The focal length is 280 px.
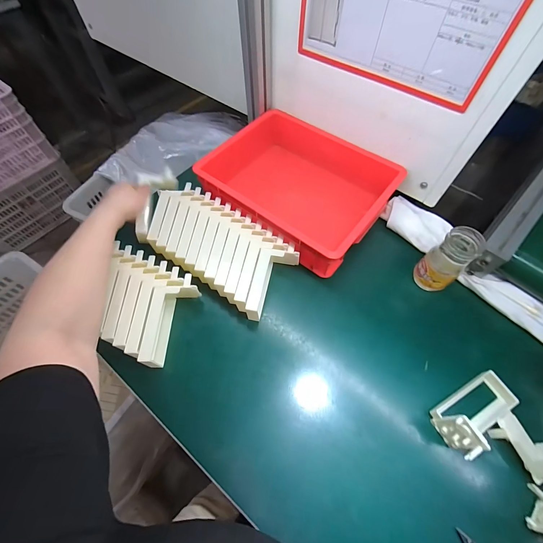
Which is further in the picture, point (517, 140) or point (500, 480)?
point (517, 140)

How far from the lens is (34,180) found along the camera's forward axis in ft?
4.286

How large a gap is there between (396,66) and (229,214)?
14.26 inches

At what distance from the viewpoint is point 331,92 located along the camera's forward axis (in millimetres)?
540

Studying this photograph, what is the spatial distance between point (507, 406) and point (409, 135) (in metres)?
0.460

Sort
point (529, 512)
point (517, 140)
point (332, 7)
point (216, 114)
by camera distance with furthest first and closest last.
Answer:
1. point (517, 140)
2. point (216, 114)
3. point (332, 7)
4. point (529, 512)

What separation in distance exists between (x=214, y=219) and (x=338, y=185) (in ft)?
0.918

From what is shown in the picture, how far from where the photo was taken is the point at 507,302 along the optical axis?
46.9 centimetres

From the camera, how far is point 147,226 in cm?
51.4

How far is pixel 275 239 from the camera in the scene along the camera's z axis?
0.499m

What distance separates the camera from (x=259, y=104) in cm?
60.5

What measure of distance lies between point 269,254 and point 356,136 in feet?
1.049

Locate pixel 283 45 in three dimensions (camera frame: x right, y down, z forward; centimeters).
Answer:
(2.3, -42.8, 52.2)

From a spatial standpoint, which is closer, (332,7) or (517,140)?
(332,7)

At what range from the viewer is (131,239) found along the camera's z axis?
1.668ft

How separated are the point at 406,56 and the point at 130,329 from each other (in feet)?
1.932

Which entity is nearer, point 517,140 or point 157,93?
point 517,140

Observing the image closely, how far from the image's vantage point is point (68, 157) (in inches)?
65.57

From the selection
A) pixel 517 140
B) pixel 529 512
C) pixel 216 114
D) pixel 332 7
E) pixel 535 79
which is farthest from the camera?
pixel 535 79

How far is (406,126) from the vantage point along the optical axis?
0.489 metres

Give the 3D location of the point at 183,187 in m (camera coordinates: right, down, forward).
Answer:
(-0.182, -0.173, 0.567)

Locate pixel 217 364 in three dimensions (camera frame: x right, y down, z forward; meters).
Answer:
(-0.089, 0.153, 0.453)

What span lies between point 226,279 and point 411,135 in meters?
0.416
